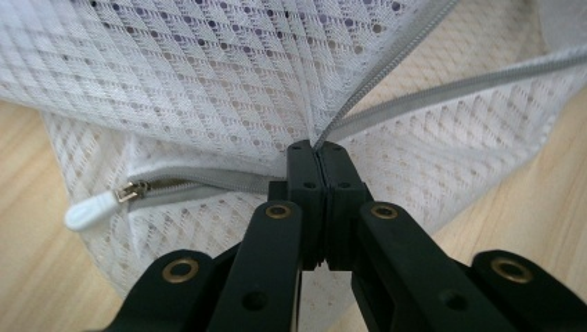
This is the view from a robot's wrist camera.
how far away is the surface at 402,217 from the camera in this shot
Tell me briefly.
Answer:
The surface at 402,217 sits 7.0 cm from the camera.
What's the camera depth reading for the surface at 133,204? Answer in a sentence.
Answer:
The photo places the surface at 133,204 at a depth of 11.3 cm.
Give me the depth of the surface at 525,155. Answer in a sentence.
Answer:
The z-distance from the camera to the surface at 525,155 is 13.4 cm.
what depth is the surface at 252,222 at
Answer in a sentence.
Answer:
The photo places the surface at 252,222 at a depth of 6.8 cm.
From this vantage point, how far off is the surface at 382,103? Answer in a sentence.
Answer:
The surface at 382,103 has a depth from the camera of 13.2 cm.
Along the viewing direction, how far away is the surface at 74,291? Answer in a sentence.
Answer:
The estimated depth of the surface at 74,291 from the camera is 11.4 cm.
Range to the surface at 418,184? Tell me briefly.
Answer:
The surface at 418,184 is at a depth of 11.9 cm.
